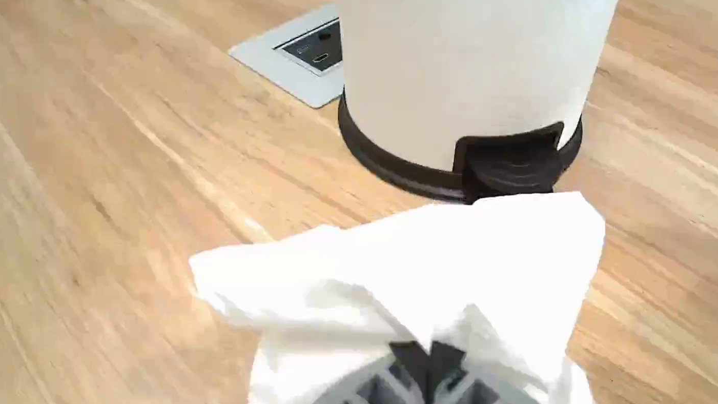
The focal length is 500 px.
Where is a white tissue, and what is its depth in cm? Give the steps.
Position in the image: (490, 276)
Endpoints: (217, 310), (576, 317)
Span in the image = sqrt((576 - 217)**2 + (317 - 310)**2) = 359 px
Physical span ~ 9.1 cm
Depth = focal length * physical span / span in the image = 500 * 9.1 / 359 = 12.7 cm
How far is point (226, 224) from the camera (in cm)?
30.0
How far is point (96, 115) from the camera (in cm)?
35.9
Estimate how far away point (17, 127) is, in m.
0.348
